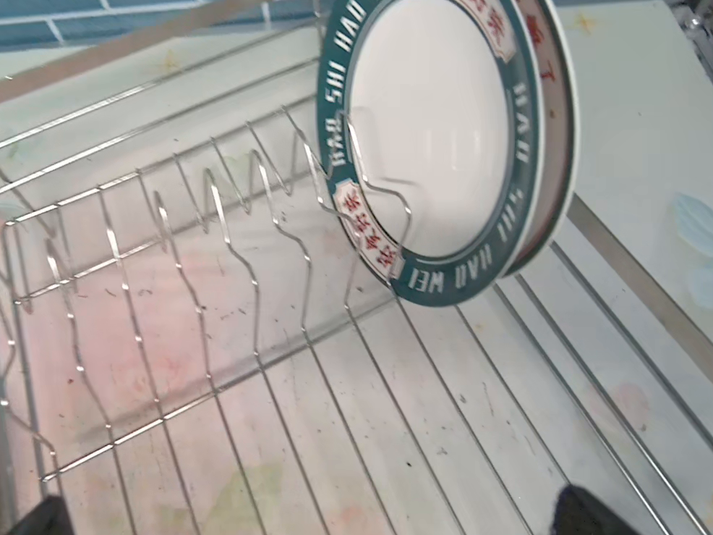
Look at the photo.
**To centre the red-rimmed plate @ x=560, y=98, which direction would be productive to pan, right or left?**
right

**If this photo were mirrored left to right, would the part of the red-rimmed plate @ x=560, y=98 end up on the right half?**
no

